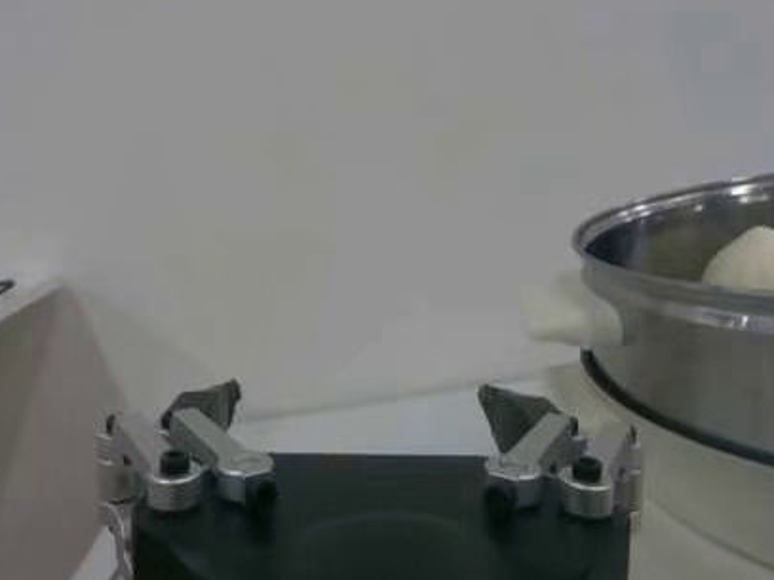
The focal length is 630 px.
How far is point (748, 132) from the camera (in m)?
0.626
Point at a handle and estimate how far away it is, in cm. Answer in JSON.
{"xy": [571, 318], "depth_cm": 32.8}
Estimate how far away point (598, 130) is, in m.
0.638
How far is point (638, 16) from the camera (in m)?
0.617
